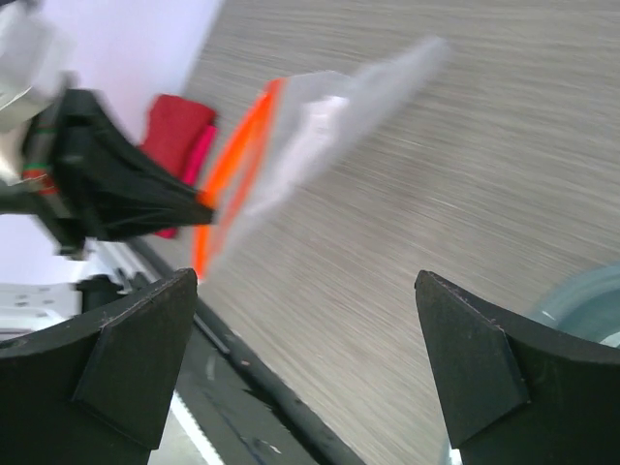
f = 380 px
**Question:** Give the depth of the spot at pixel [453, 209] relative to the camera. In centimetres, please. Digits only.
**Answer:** 39.7

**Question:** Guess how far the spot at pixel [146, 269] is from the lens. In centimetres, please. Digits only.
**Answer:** 71.0

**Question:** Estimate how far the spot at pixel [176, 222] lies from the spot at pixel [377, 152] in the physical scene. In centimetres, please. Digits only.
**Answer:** 27.2

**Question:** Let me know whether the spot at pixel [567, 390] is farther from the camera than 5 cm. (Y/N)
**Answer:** Y

